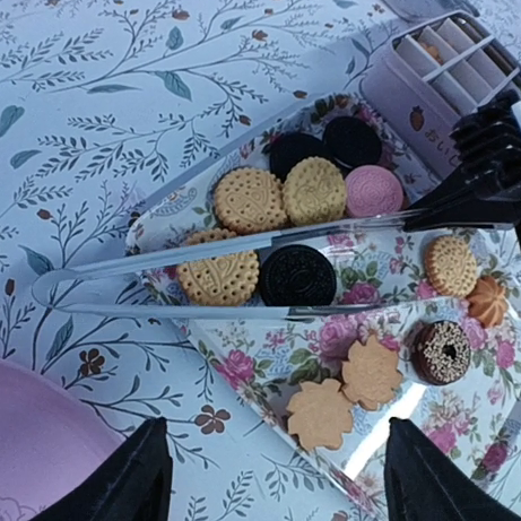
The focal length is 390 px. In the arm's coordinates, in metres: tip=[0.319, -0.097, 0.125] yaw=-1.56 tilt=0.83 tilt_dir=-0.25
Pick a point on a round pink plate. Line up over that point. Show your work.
Round pink plate: at (7, 442)
Going straight down, the gripper lands at: (220, 406)
Error right in the picture ≈ -0.123 m
Error up in the picture ≈ -0.032 m
Picture right, in the arm's axes = (cos(yaw), sin(yaw)) = (cos(-1.56), sin(-1.56)) = (0.011, -1.000)
Picture up, in the arm's axes = (-sin(yaw), cos(yaw)) = (1.000, 0.011)
Move = error right * picture right + error up * picture up = -0.123 * (0.011, -1.000) + (-0.032) * (1.000, 0.011) = (-0.033, 0.123) m
Goal = tip + move = (0.319, -0.097) + (-0.033, 0.123) = (0.286, 0.026) m
Length of the move = sqrt((-0.033)^2 + 0.123^2) = 0.127 m
Lined up to begin with (within 0.02 m)? 0.127 >= 0.02, so no
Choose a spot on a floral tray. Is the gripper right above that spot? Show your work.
Floral tray: at (472, 418)
Going straight down, the gripper lands at: (220, 406)
Error right in the picture ≈ 0.182 m
Error up in the picture ≈ -0.023 m
Picture right, in the arm's axes = (cos(yaw), sin(yaw)) = (cos(-1.56), sin(-1.56)) = (0.011, -1.000)
Picture up, in the arm's axes = (-sin(yaw), cos(yaw)) = (1.000, 0.011)
Move = error right * picture right + error up * picture up = 0.182 * (0.011, -1.000) + (-0.023) * (1.000, 0.011) = (-0.021, -0.182) m
Goal = tip + move = (0.319, -0.097) + (-0.021, -0.182) = (0.298, -0.279) m
Length of the move = sqrt((-0.021)^2 + (-0.182)^2) = 0.183 m
Lined up (within 0.02 m)? 0.183 >= 0.02, so no
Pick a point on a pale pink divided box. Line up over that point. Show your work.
Pale pink divided box: at (422, 96)
Going straight down, the gripper lands at: (220, 406)
Error right in the picture ≈ 0.137 m
Error up in the picture ≈ 0.216 m
Picture right, in the arm's axes = (cos(yaw), sin(yaw)) = (cos(-1.56), sin(-1.56)) = (0.011, -1.000)
Picture up, in the arm's axes = (-sin(yaw), cos(yaw)) = (1.000, 0.011)
Move = error right * picture right + error up * picture up = 0.137 * (0.011, -1.000) + 0.216 * (1.000, 0.011) = (0.218, -0.135) m
Goal = tip + move = (0.319, -0.097) + (0.218, -0.135) = (0.537, -0.232) m
Length of the move = sqrt(0.218^2 + (-0.135)^2) = 0.256 m
Lined up to begin with (within 0.02 m)? 0.256 >= 0.02, so no
